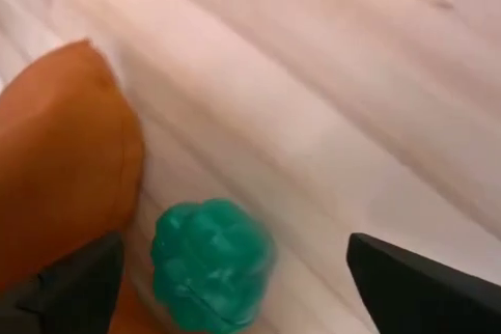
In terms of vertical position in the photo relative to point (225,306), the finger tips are further up.
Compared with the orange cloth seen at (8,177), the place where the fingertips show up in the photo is lower.
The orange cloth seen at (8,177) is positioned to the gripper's left.
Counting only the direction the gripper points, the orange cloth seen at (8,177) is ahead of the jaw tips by 8 mm.
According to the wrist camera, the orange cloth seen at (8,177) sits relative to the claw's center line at 21 mm up.
